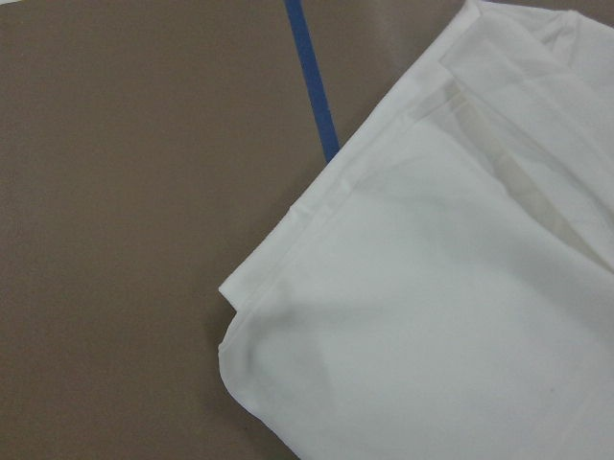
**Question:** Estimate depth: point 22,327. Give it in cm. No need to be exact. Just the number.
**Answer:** 25

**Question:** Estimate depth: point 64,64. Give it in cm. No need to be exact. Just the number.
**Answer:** 29

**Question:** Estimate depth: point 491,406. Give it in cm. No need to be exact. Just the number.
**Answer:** 24

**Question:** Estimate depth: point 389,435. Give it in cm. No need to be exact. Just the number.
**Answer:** 23

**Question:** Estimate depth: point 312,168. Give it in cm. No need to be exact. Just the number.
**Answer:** 27

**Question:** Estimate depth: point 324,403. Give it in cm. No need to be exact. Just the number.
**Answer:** 24

